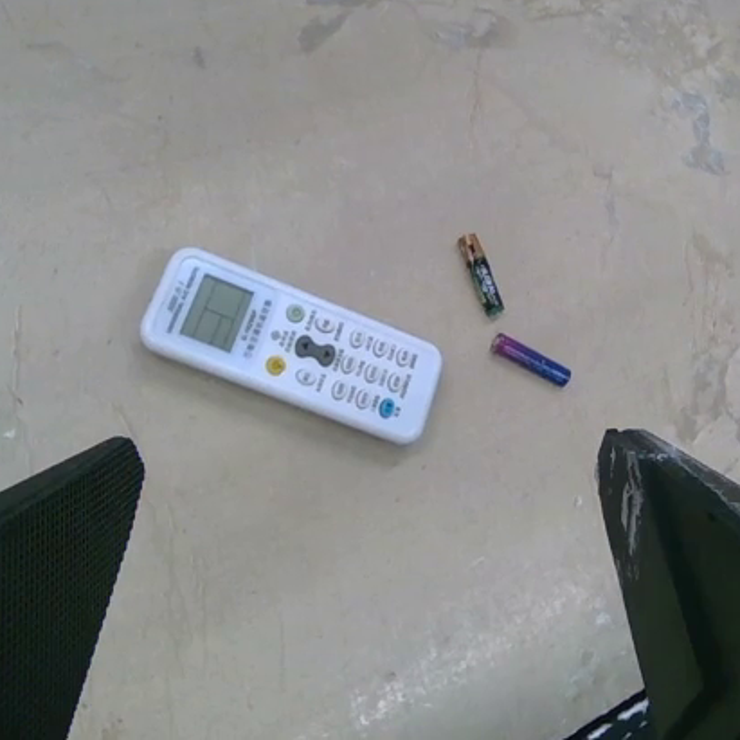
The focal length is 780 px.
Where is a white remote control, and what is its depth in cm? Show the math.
Pixel: (236, 324)
Edge pixels: (155, 292), (432, 398)
Span in pixels = sqrt((432 - 155)**2 + (398 - 292)**2) = 297 px
Actual span ~ 13.0 cm
Depth = focal length * actual span / span in pixels = 780 * 13.0 / 297 = 34.1 cm
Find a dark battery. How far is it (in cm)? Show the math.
Pixel: (469, 245)
Edge pixels: (465, 235), (498, 314)
Span in pixels = sqrt((498 - 465)**2 + (314 - 235)**2) = 86 px
Actual span ~ 4.4 cm
Depth = focal length * actual span / span in pixels = 780 * 4.4 / 86 = 39.9 cm
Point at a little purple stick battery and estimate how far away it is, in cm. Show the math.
Pixel: (506, 348)
Edge pixels: (492, 340), (569, 379)
Span in pixels = sqrt((569 - 492)**2 + (379 - 340)**2) = 86 px
Actual span ~ 4.5 cm
Depth = focal length * actual span / span in pixels = 780 * 4.5 / 86 = 40.8 cm
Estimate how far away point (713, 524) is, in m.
0.106
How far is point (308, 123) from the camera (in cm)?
39.3
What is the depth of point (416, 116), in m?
0.415
